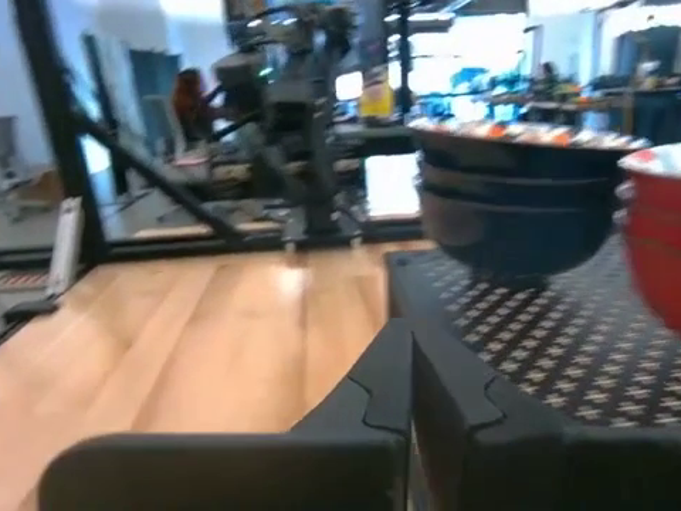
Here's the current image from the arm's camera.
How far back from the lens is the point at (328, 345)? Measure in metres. That's 0.467 m.
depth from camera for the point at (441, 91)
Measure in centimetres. The point at (441, 91) sits about 447.4 cm away.
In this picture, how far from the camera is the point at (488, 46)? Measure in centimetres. 435.3 cm, roughly.
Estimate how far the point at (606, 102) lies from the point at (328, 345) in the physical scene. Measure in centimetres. It's about 470.0 cm.
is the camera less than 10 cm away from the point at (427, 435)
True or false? true
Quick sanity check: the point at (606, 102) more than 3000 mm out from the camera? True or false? true
